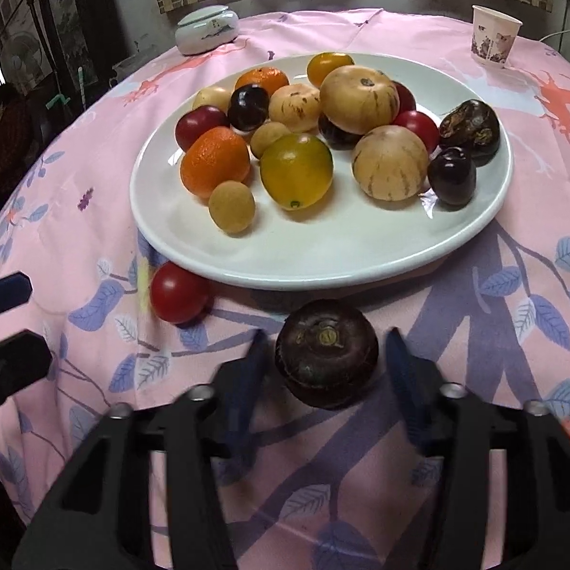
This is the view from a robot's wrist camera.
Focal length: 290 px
(1) Estimate depth: the white plate at (349,239).
a: 14.8 cm
b: 9.0 cm
Solution: a
(2) For my depth test, please say which of the paper cup at (492,45) and the white jar at (208,28) is the farther object.
a: the white jar
b: the paper cup
Solution: a
(3) For the dark fruit at (325,343) and the yellow fruit at (296,166), which is farther from the camera?
a: the yellow fruit
b: the dark fruit
Solution: a
(4) Measure the width of the dark fruit at (325,343) from the image.
a: 15.8 cm
b: 3.9 cm
c: 7.9 cm
Solution: b
